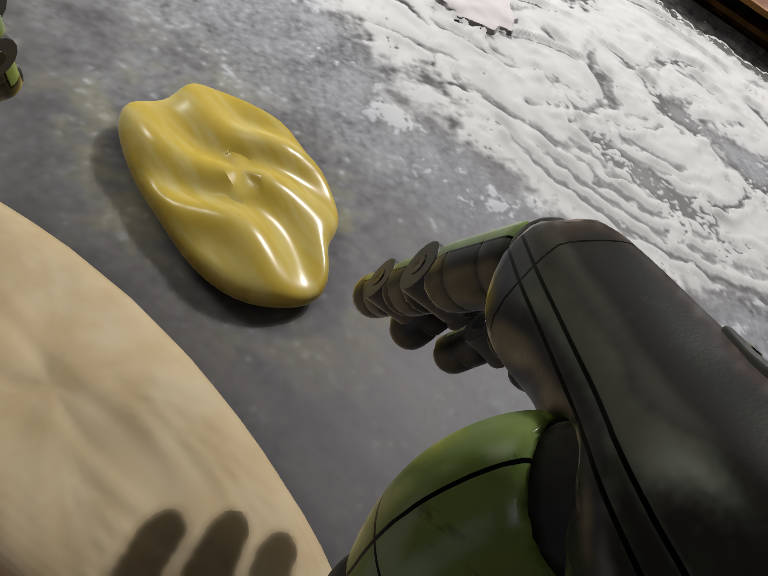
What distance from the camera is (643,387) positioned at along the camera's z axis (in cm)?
9.1

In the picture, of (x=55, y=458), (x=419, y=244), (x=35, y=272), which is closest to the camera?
(x=55, y=458)

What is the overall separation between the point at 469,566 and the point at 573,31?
0.588 metres

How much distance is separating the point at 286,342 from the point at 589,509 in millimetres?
239

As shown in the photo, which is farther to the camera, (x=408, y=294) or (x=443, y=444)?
(x=408, y=294)

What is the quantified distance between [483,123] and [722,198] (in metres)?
0.198

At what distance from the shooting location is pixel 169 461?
240mm

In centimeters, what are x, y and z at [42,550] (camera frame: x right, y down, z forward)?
(-10.2, 7.9, 21.2)

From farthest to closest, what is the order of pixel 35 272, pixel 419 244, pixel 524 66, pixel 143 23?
1. pixel 524 66
2. pixel 143 23
3. pixel 419 244
4. pixel 35 272

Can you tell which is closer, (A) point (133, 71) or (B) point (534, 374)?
(B) point (534, 374)

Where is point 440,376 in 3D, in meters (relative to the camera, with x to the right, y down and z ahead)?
(0.027, 0.042, 0.333)

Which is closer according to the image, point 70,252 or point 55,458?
point 55,458

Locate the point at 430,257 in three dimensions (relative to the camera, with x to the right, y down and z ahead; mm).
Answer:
(12, -8, 181)

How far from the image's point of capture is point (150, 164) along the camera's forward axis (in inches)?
12.80

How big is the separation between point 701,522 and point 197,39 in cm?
41.2

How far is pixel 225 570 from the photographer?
0.737ft

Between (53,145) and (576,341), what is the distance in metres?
0.303

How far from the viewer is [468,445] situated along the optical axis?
10.3 centimetres

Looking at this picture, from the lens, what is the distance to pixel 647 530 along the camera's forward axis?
77mm

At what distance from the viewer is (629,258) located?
0.122 metres

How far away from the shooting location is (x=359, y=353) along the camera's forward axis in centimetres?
32.4

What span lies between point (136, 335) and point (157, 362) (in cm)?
1.5

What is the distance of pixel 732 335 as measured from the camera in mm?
105
